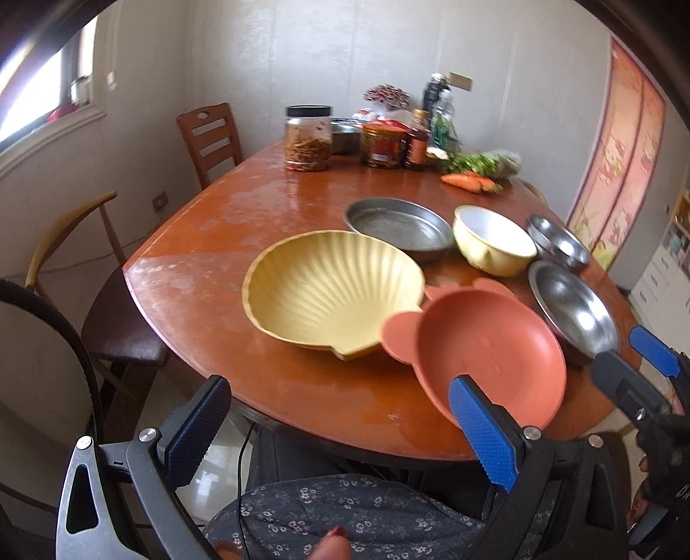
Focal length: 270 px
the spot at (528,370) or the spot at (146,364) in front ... the spot at (528,370)
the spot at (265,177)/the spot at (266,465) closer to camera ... the spot at (266,465)
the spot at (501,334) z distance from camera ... 21.0 cm
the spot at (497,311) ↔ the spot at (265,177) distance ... 45.5 cm
